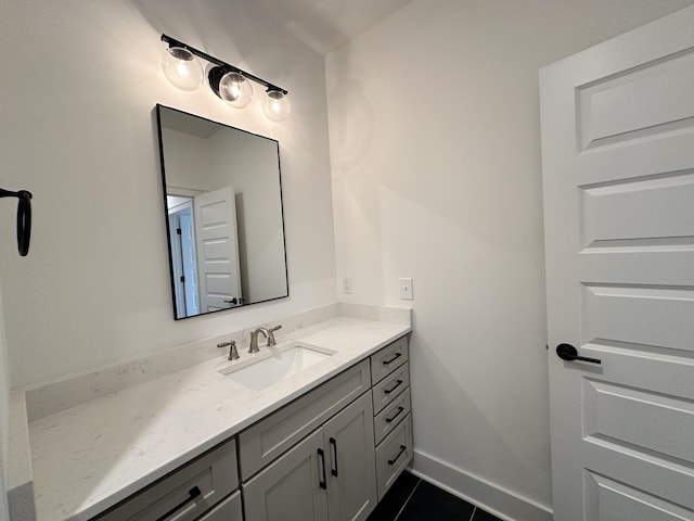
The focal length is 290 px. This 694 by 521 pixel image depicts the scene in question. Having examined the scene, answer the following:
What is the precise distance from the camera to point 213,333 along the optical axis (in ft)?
4.53

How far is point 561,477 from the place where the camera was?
121 centimetres

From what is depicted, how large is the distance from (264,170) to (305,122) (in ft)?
1.60

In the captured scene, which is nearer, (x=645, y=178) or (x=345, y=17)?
(x=645, y=178)

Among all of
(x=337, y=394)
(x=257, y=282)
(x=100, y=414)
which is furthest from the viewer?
(x=257, y=282)

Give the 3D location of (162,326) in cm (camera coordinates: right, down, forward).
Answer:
(-77, 27, 122)

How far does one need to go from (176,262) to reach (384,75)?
1.54m

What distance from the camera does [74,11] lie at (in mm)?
1028

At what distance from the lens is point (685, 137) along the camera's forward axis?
0.92 m

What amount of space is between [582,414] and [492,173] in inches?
42.7

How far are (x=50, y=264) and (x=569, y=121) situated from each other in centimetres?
191

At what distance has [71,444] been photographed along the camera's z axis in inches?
31.6

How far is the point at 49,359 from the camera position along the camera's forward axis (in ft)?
3.17

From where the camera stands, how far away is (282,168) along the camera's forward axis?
5.66 feet

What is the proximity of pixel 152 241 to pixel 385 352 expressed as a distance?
1.20 metres

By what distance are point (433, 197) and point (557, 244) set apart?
0.65 metres

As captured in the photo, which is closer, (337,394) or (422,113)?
(337,394)

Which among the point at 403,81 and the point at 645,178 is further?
the point at 403,81

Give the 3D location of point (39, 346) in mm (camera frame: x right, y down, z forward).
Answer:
(-999, 280, 948)

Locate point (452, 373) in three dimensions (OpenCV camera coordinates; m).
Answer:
(0.59, 0.63, 1.61)

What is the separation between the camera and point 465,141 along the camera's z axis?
1487mm

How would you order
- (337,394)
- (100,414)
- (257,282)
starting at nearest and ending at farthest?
(100,414) → (337,394) → (257,282)

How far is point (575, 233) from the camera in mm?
1114
